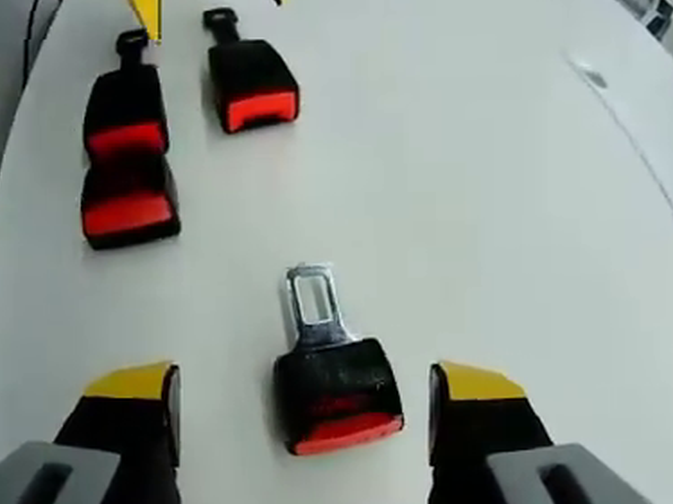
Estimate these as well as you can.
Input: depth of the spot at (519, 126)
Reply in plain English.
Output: The spot at (519, 126) sits about 30.1 cm away.
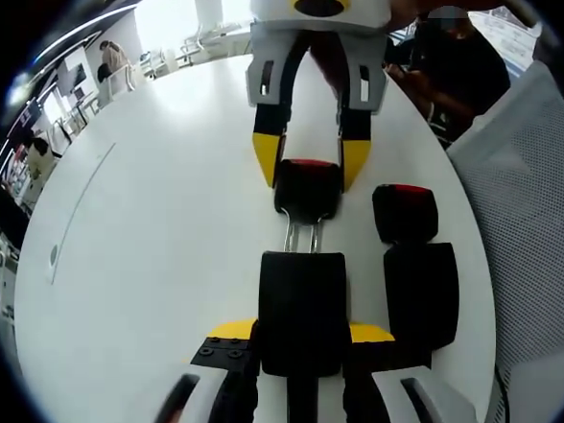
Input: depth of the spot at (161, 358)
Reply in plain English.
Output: The spot at (161, 358) sits about 10.3 cm away.
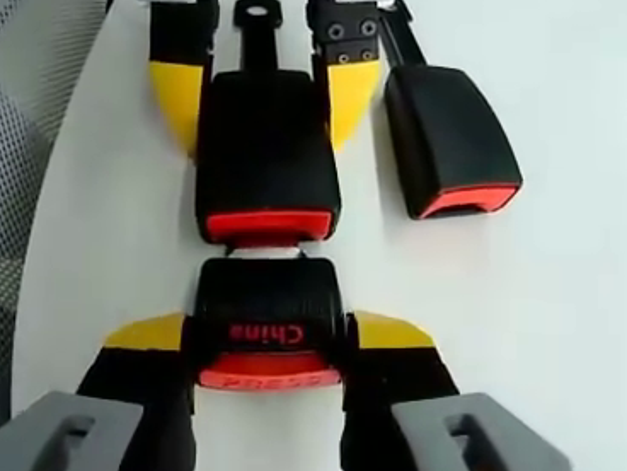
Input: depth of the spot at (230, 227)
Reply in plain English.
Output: The spot at (230, 227) sits about 12.2 cm away.
